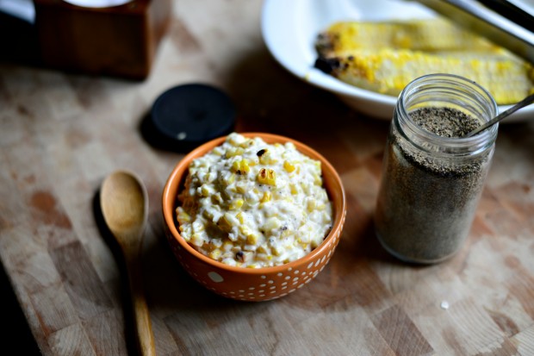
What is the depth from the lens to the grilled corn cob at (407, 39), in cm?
71.4
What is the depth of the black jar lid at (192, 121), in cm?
68.6
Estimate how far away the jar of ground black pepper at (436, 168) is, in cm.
56.8
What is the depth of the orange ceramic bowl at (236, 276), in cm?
55.3
